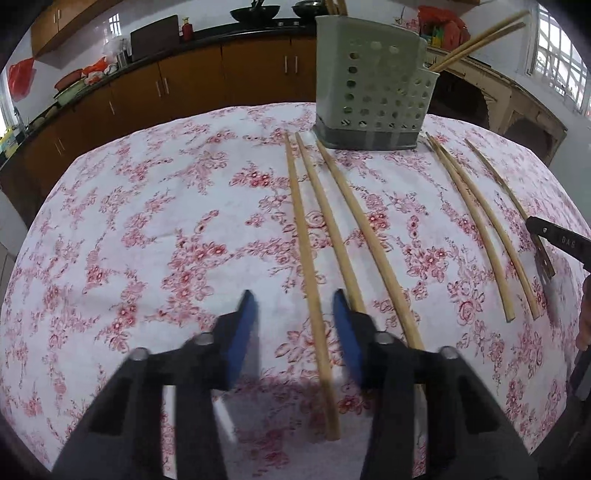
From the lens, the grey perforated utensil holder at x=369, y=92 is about 6.9 in away.
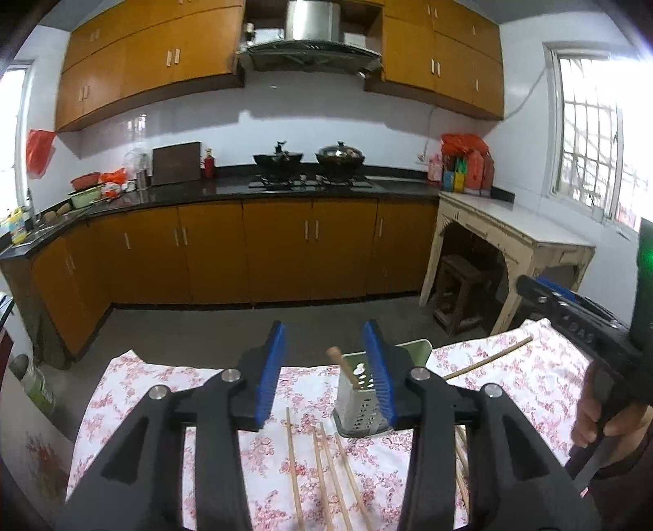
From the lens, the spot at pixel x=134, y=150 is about 54.4 in away.
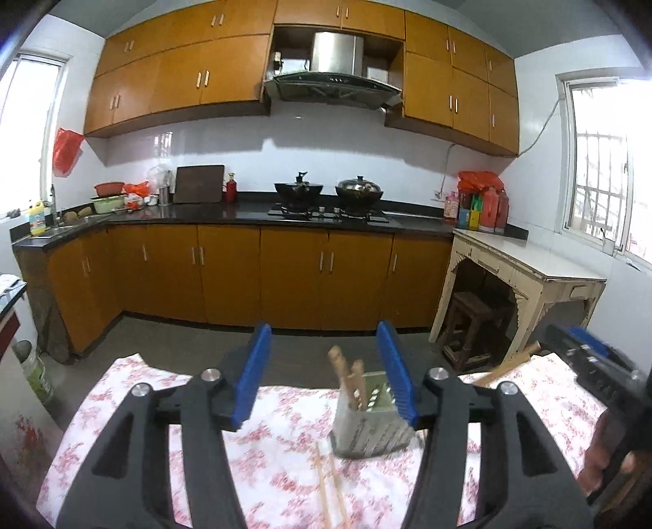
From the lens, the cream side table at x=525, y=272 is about 31.3 in away.
